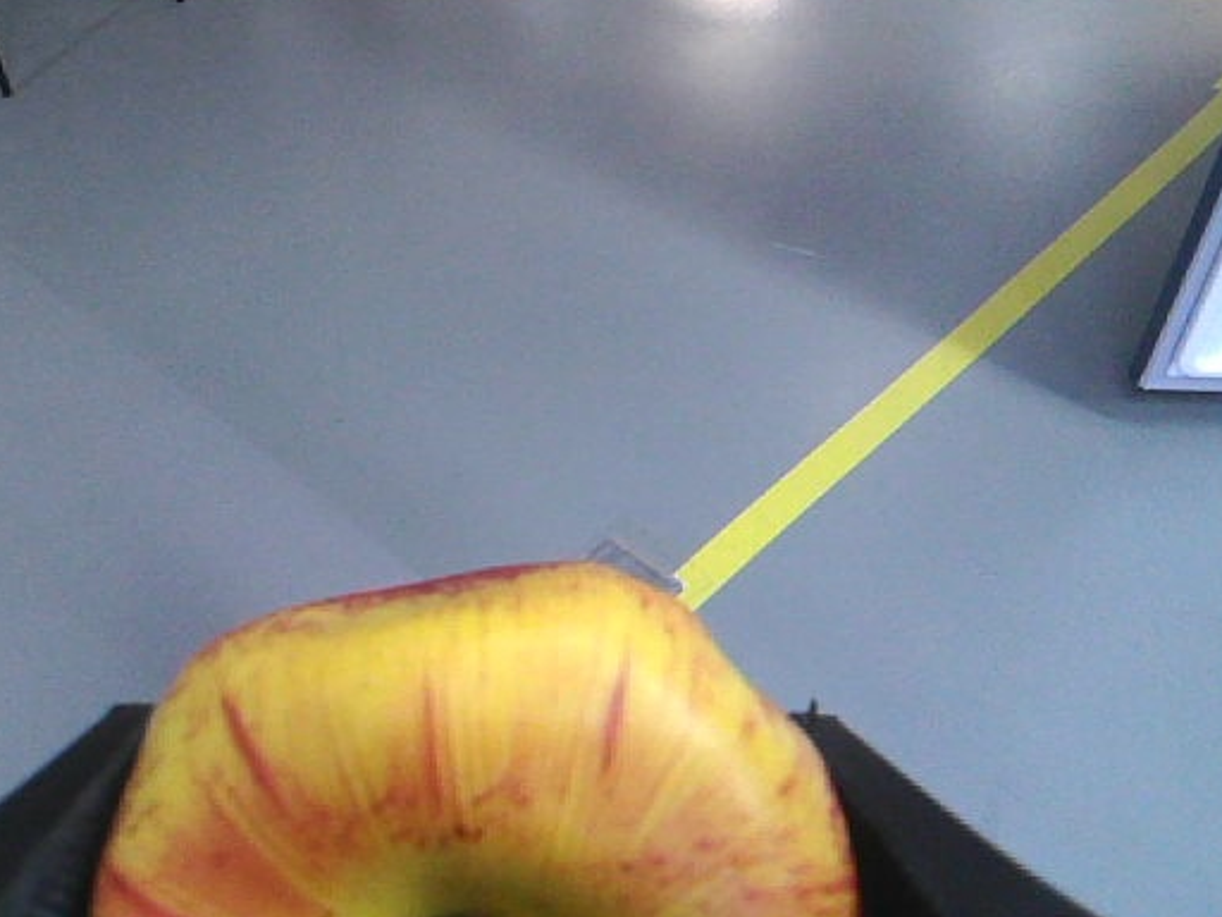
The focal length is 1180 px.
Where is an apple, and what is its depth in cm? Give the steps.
Position in the image: (468, 841)
Edges: (110, 837), (846, 837)
Apparent size = 846 - 110 = 736 px
Real size: about 5.8 cm
Distance from the camera = focal length * real size / apparent size = 1180 * 5.8 / 736 = 9.3 cm
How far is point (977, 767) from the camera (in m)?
1.22
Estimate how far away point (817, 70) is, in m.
2.18
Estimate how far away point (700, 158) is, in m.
2.02
